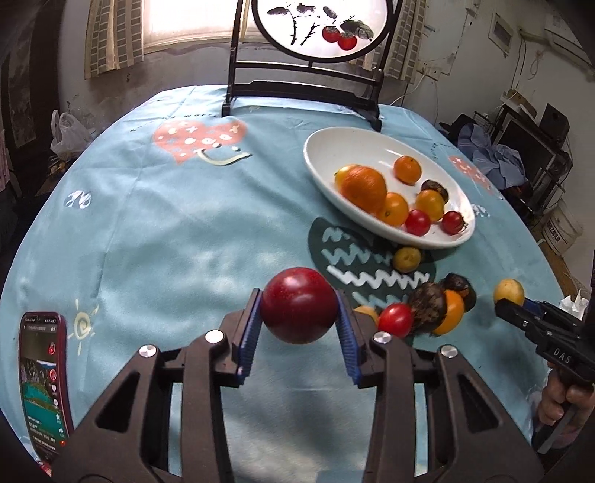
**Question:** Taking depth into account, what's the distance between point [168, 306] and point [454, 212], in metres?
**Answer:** 0.316 meters

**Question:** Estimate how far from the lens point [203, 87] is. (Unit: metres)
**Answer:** 0.533 meters

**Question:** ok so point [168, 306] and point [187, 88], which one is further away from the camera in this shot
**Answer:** Point [187, 88]

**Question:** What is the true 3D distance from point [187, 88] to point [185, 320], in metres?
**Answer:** 0.672 meters

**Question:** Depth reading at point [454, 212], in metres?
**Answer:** 0.234 meters

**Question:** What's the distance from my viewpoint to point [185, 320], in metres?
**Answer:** 0.146 meters

